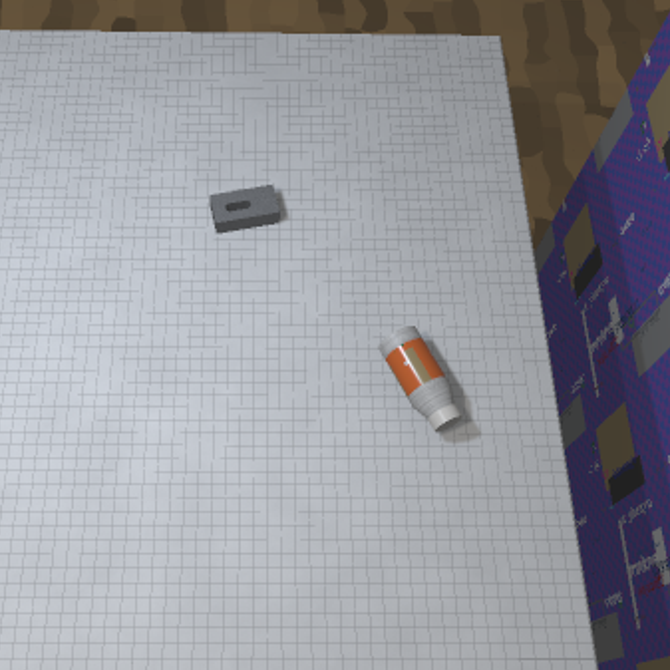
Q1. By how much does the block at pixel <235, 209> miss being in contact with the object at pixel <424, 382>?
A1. 18.4 cm

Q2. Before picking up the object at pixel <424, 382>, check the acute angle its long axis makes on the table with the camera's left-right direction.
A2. 63 deg

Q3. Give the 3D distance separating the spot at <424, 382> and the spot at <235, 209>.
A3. 28.5 cm

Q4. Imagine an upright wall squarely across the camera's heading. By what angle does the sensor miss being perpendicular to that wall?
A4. 27 deg

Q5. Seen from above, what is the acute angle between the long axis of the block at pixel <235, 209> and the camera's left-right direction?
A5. 14 deg

